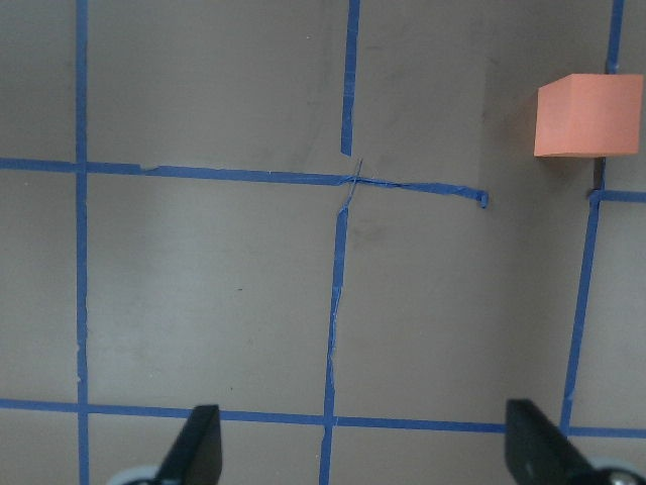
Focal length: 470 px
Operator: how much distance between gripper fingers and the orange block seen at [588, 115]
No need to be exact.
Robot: 33 cm.
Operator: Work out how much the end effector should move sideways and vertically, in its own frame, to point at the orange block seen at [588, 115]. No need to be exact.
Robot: Right by 20 cm / up by 14 cm.
